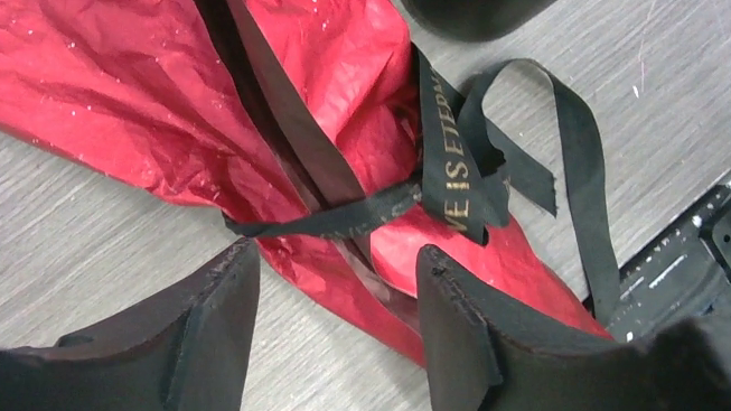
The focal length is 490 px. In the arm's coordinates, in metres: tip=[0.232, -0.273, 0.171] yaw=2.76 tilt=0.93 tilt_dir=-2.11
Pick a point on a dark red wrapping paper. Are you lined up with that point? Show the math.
Dark red wrapping paper: at (35, 21)
Where the gripper would land if lowered straight down: (309, 240)
Error right in the picture ≈ -0.123 m
Error up in the picture ≈ 0.100 m
Picture right, in the arm's axes = (cos(yaw), sin(yaw)) = (cos(2.76), sin(2.76)) = (-0.928, 0.372)
Picture up, in the arm's axes = (-sin(yaw), cos(yaw)) = (-0.372, -0.928)
Move = error right × picture right + error up × picture up = -0.123 × (-0.928, 0.372) + 0.100 × (-0.372, -0.928) = (0.077, -0.139) m
Goal = tip + move = (0.232, -0.273) + (0.077, -0.139) = (0.309, -0.412) m
Distance to move = √(0.077² + (-0.139)²) = 0.159 m
Lined up (within 0.02 m)? 0.159 ≥ 0.02, so no
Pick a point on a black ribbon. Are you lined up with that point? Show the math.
Black ribbon: at (457, 174)
Where the gripper would land if lowered straight down: (309, 240)
Error right in the picture ≈ 0.057 m
Error up in the picture ≈ 0.028 m
Picture right, in the arm's axes = (cos(yaw), sin(yaw)) = (cos(2.76), sin(2.76)) = (-0.928, 0.372)
Picture up, in the arm's axes = (-sin(yaw), cos(yaw)) = (-0.372, -0.928)
Move = error right × picture right + error up × picture up = 0.057 × (-0.928, 0.372) + 0.028 × (-0.372, -0.928) = (-0.063, -0.005) m
Goal = tip + move = (0.232, -0.273) + (-0.063, -0.005) = (0.169, -0.278) m
Distance to move = √((-0.063)² + (-0.005)²) = 0.063 m
Lined up (within 0.02 m)? 0.063 ≥ 0.02, so no
